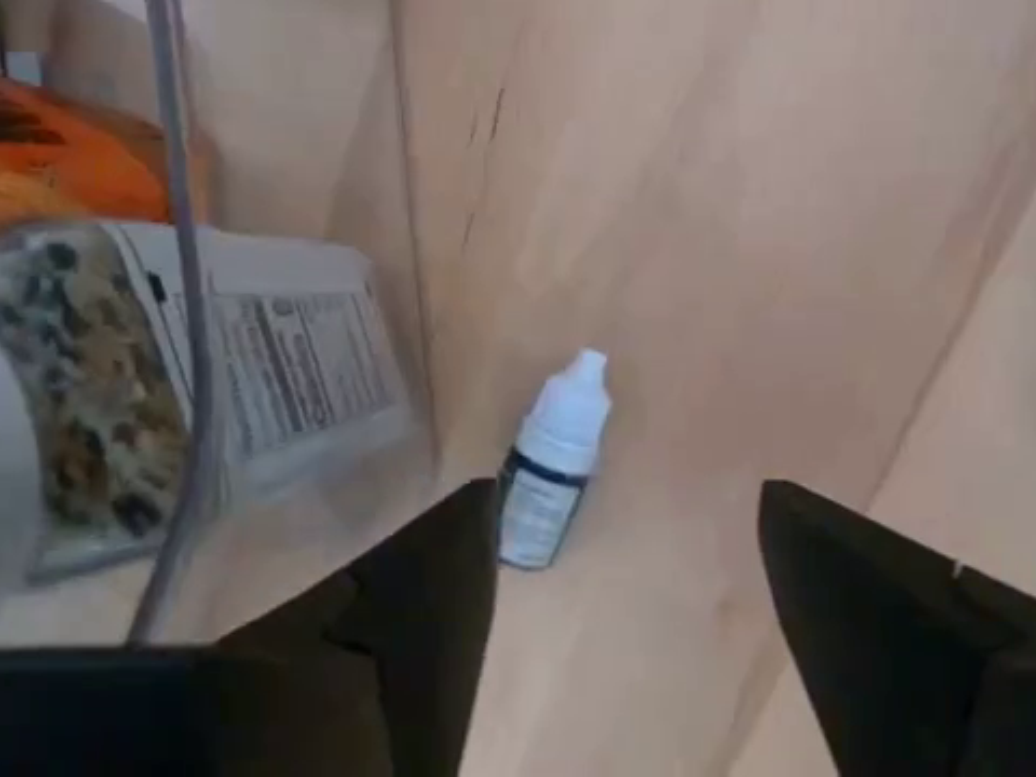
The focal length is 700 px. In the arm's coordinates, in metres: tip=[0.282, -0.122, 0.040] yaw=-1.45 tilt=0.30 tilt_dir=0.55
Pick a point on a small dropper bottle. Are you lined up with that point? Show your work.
Small dropper bottle: at (551, 460)
Going straight down, the gripper lands at: (645, 458)
Offset right in the image ≈ -0.020 m
Offset up in the image ≈ 0.001 m
Image right, in the arm's axes = (cos(yaw), sin(yaw)) = (cos(-1.45), sin(-1.45)) = (0.121, -0.993)
Image up, in the arm's axes = (-sin(yaw), cos(yaw)) = (0.993, 0.121)
Move = offset right × image right + offset up × image up = -0.020 × (0.121, -0.993) + 0.001 × (0.993, 0.121) = (-0.001, 0.020) m
Target = tip + move = (0.282, -0.122) + (-0.001, 0.020) = (0.281, -0.102) m
Length of the move = √((-0.001)² + 0.020²) = 0.02002 m
Lined up (within 0.02 m)? 0.02002 ≥ 0.02, so no
